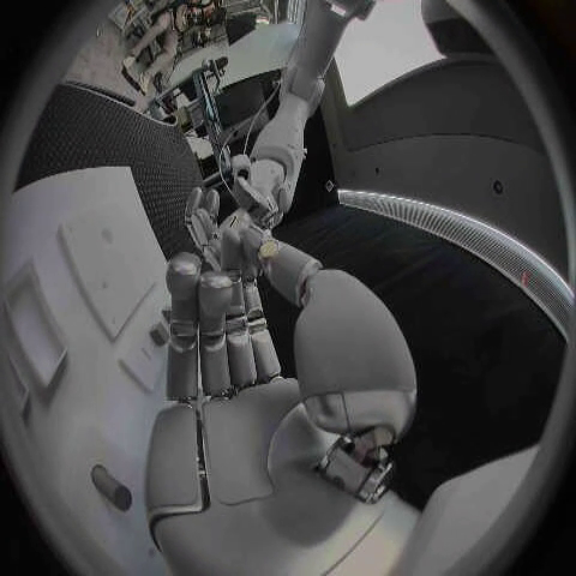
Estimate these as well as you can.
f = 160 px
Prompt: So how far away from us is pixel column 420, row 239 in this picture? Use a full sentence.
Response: From where the picture was taken, pixel column 420, row 239 is about 103.6cm away.

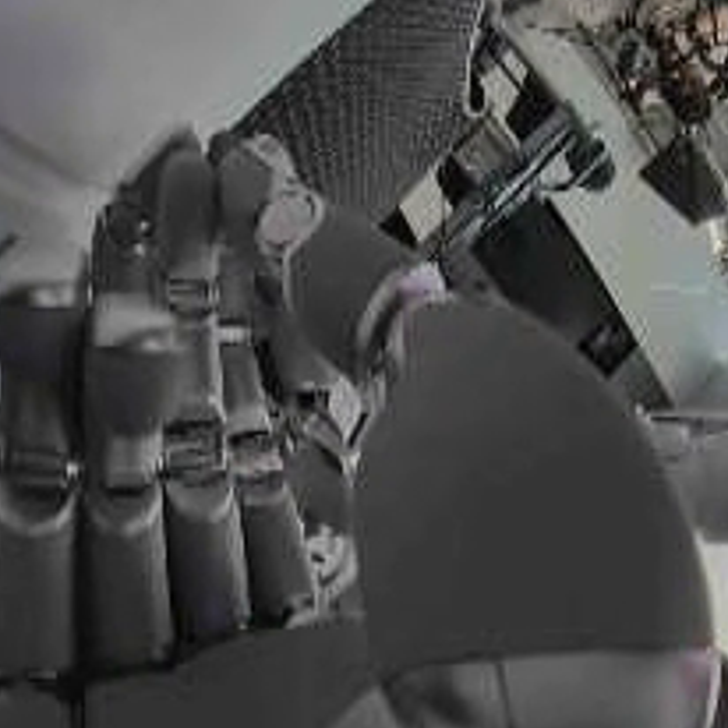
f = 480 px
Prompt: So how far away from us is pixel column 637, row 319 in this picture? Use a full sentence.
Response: From where the picture was taken, pixel column 637, row 319 is about 272.6cm away.

